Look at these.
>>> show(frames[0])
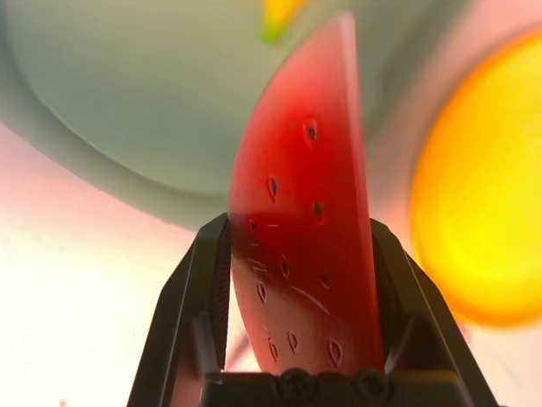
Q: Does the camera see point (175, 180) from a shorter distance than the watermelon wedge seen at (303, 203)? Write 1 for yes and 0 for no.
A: 0
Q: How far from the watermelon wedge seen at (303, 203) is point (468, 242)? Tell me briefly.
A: Straight line: 0.189m.
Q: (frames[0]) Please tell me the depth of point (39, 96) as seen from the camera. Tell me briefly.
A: It's 0.163m away.
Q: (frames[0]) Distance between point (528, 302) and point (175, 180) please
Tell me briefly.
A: Straight line: 0.257m.
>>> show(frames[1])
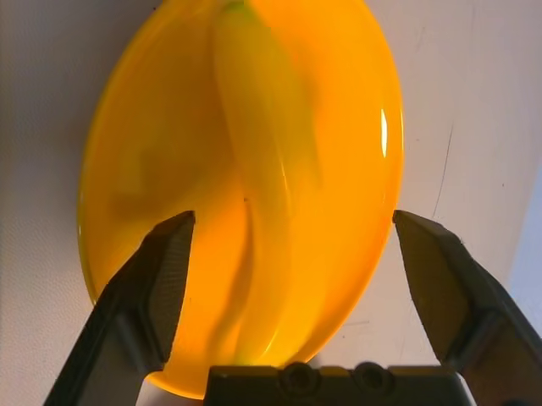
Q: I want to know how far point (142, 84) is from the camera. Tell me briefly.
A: Depth: 0.111m.
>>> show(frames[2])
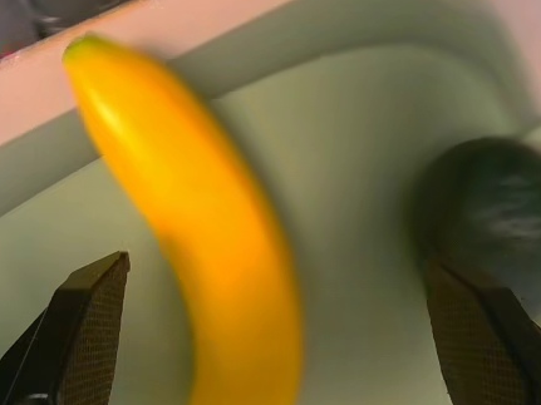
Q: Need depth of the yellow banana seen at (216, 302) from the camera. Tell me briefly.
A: Somewhere near 0.161m.
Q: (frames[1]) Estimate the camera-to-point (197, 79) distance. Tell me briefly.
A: I'd say 0.120m.
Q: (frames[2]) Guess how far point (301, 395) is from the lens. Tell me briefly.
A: Its depth is about 0.195m.
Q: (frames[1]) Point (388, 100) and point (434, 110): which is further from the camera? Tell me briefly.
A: I think point (434, 110).
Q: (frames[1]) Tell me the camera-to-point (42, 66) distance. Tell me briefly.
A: I'd say 0.098m.
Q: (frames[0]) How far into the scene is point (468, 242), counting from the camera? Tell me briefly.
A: Roughly 0.230m from the viewpoint.
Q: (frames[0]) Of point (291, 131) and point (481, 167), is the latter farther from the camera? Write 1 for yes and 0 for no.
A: 1
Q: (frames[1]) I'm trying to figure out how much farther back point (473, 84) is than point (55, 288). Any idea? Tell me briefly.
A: Just about 0.198m.
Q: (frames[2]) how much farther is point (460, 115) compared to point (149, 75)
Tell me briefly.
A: It's 0.063m farther away.
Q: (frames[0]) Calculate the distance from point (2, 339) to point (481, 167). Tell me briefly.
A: 0.304m
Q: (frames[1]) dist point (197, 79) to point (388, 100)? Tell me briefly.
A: Around 0.125m, point to point.
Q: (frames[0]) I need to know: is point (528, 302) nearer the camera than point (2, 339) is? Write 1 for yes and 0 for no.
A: 0
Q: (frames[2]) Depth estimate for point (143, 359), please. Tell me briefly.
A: Roughly 0.170m from the viewpoint.
